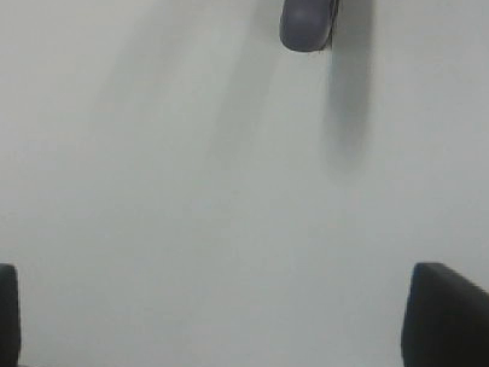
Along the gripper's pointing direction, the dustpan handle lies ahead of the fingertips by 0.229 m.
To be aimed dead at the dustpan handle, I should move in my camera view up.
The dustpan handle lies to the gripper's right.
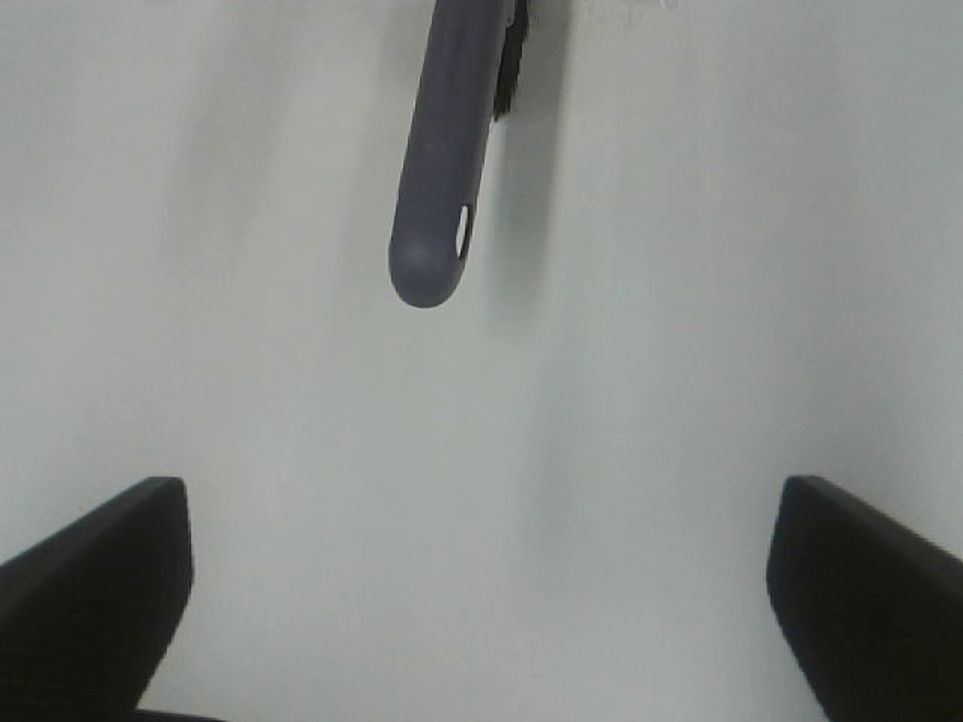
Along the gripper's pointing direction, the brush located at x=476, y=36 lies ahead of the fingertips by 0.211 m.
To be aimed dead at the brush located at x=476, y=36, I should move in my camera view up.
